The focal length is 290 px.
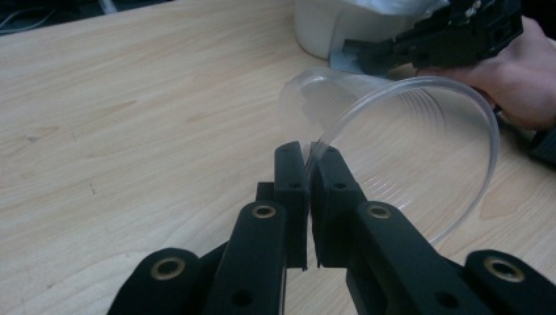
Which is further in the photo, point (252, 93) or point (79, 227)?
point (252, 93)

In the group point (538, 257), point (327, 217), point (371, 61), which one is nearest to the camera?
point (327, 217)

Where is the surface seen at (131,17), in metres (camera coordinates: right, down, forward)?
(-0.206, -0.197, 0.397)

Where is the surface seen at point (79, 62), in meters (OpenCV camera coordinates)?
(-0.231, -0.111, 0.328)

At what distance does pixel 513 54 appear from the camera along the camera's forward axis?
242 millimetres

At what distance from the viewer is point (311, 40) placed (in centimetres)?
34.6

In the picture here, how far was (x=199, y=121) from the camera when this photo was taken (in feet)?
0.925

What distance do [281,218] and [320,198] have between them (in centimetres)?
2.0

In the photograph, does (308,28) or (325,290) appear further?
(308,28)

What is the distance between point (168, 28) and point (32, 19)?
174.6 cm

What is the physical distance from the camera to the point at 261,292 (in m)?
0.049

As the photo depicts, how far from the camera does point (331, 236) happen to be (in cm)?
8.1

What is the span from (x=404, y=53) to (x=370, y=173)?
0.158 metres

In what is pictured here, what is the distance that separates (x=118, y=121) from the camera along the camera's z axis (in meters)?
0.275

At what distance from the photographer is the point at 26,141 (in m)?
0.254

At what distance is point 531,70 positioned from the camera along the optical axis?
0.233 m

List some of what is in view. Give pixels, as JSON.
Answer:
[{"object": "clear plastic cup", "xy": [400, 138]}]
